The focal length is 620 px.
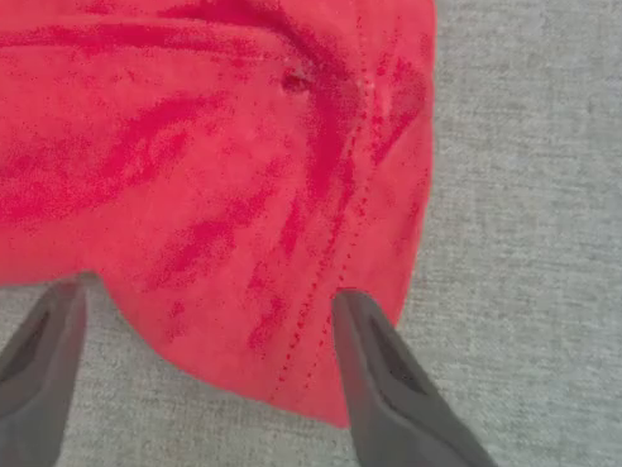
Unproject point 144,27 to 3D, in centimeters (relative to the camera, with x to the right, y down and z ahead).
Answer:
(-3.7, -4.7, 13.7)

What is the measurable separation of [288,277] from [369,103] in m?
0.041

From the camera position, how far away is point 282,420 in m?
0.137

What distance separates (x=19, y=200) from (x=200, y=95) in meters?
0.049

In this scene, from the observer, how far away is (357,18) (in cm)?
14.0

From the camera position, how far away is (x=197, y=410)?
137mm

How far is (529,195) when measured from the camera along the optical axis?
0.148 m

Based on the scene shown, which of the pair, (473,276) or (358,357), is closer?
(358,357)

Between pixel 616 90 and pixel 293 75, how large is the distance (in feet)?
0.235

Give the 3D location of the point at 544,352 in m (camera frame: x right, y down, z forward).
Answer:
(0.048, 0.025, 0.141)

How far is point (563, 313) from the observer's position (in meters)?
0.143

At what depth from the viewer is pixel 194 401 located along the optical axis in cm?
13.7

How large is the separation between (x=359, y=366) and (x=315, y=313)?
0.043 m

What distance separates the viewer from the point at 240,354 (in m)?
0.134

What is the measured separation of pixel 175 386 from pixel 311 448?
1.29 inches

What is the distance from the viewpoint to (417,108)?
143 mm

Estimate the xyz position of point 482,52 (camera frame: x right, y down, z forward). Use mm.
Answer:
(39, -42, 155)

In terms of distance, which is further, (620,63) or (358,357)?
(620,63)

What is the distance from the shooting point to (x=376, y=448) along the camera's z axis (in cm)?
8.7

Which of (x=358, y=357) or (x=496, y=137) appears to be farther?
(x=496, y=137)

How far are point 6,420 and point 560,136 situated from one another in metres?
0.129

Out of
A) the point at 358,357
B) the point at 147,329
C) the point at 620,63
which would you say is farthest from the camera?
the point at 620,63

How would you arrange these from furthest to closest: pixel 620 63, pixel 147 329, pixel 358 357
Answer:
1. pixel 620 63
2. pixel 147 329
3. pixel 358 357
